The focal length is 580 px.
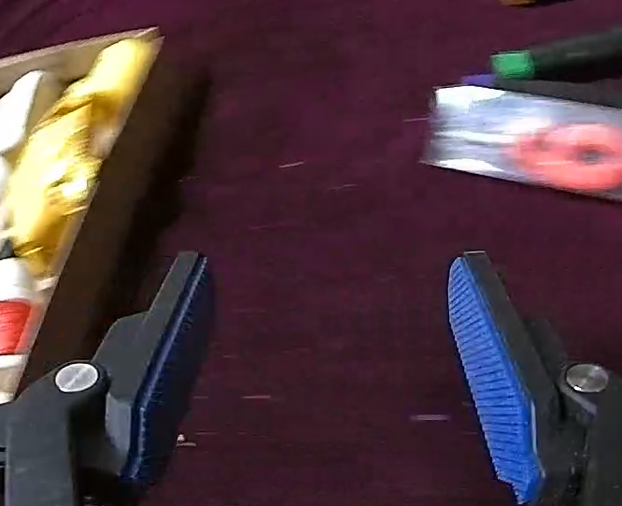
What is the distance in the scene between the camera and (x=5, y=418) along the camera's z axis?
7.9 cm

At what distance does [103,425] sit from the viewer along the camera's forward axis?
3.09 inches

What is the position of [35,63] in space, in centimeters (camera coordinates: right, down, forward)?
(-16.9, -10.7, 30.7)

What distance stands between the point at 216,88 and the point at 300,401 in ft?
0.547

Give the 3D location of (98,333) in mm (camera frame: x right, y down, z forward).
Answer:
(-93, 38, 242)

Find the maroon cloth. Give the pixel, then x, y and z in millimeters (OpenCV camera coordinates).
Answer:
(359,90), at (21, -71, 244)

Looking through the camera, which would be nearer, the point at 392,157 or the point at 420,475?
the point at 420,475

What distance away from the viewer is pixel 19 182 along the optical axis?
258mm

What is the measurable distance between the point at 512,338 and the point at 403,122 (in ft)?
0.502

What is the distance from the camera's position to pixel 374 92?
24.0 cm

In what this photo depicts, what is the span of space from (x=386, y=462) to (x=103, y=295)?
143 millimetres

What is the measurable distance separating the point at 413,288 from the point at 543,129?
70 mm

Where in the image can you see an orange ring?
(573, 151)

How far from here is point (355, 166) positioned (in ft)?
0.748

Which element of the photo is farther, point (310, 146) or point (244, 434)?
point (310, 146)

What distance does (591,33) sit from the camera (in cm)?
20.7

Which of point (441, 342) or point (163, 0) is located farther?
point (163, 0)

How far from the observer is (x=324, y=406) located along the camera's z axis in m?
0.191

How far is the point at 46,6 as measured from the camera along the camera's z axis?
16.66 inches
